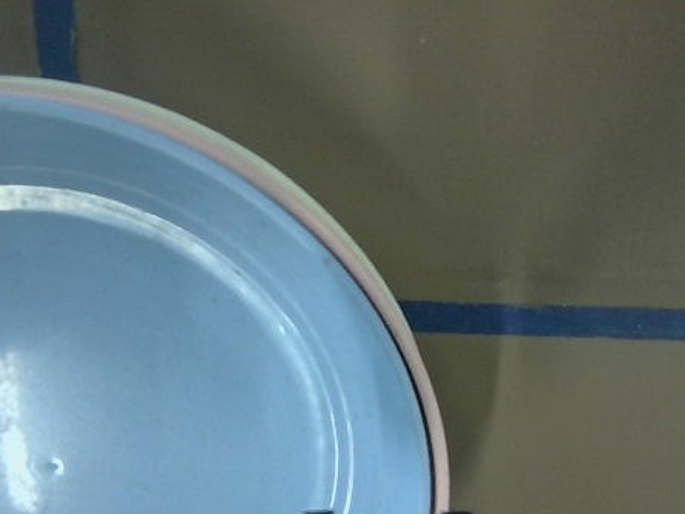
the point at (39, 37) further from lens than the point at (253, 419)
(Y/N)
N

How far is the point at (633, 354) from me, looking through this camera? Tell me briefly.
That's 20.8 cm.

From where this photo was taken, how far away is the point at (653, 383)? Tell me briefly.
Looks like 21.1 cm.

How far is the point at (269, 490) from me, looking through this camera? Tell me briefly.
Around 21.2 cm.

Checking: how far is the point at (253, 419) from the point at (39, 37)? Tell me briefly.
About 11.5 cm, straight-line.

i need the depth for the point at (43, 426)
Tell me briefly.
20.5 cm from the camera.

What's the z-distance of the point at (125, 346) from the camera? Tell me briefly.
It's 19.8 cm away.

